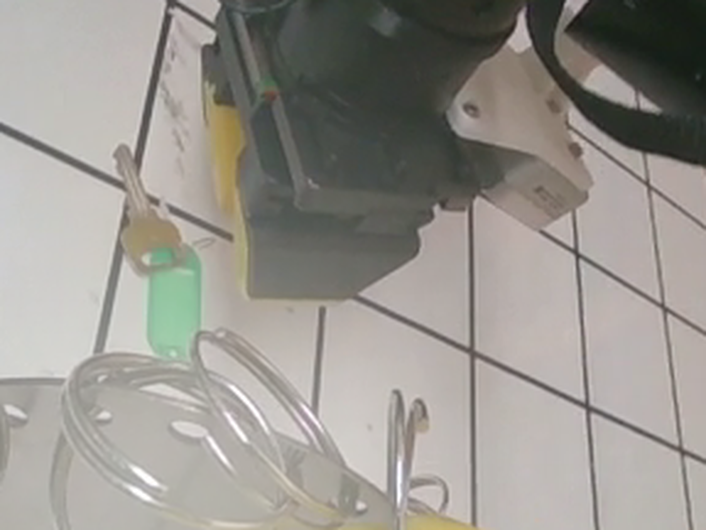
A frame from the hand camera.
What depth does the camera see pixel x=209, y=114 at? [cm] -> About 33.2cm
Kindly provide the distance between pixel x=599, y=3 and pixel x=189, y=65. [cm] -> About 24.0cm
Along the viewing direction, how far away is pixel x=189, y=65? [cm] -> About 41.7cm
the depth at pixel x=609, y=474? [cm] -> About 54.1cm
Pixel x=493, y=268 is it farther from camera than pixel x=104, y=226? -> Yes
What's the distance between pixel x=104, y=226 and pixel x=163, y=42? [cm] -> About 9.6cm
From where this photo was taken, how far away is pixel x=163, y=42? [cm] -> About 41.0cm
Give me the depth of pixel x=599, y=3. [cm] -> About 21.5cm
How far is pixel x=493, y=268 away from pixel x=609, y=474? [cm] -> About 13.3cm
